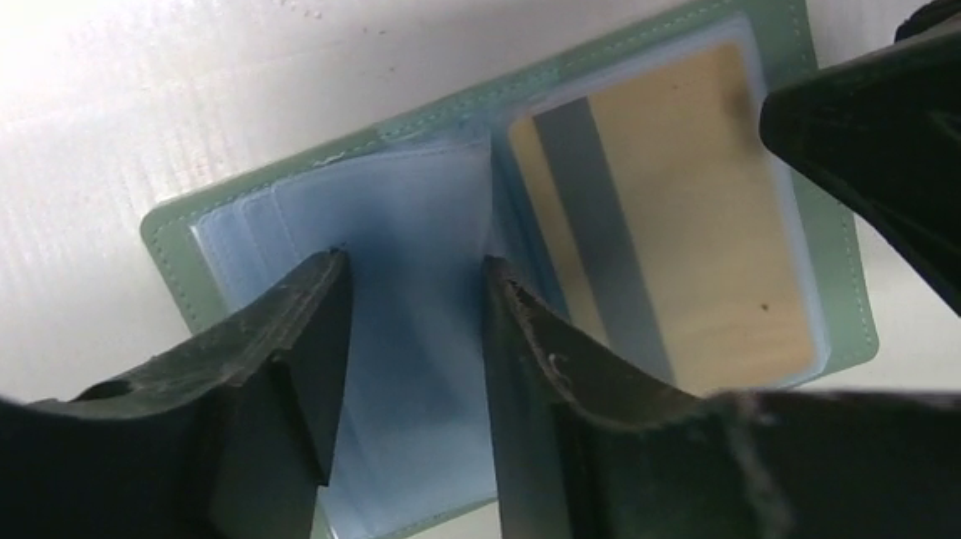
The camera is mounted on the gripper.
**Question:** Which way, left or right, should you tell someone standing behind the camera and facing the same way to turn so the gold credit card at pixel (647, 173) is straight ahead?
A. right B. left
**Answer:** A.

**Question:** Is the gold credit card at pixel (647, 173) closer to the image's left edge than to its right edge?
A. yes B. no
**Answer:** B.

